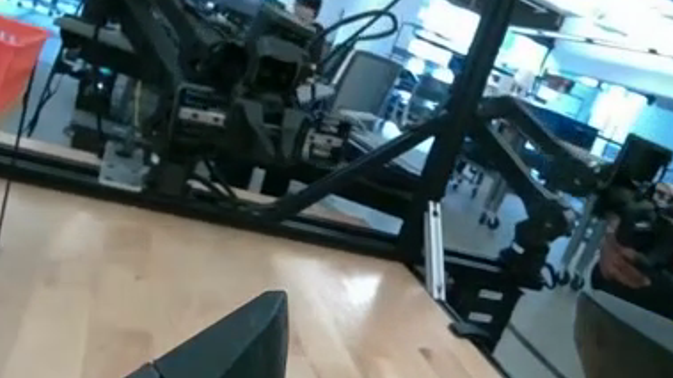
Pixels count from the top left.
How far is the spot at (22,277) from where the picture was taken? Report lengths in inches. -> 19.1 in.
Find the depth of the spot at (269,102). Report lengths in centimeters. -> 59.1 cm.
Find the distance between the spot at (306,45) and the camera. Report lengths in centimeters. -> 61.5 cm.
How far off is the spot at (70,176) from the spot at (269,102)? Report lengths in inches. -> 11.2 in.
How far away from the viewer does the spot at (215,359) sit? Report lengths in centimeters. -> 7.7 cm.
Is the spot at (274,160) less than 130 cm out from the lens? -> Yes.
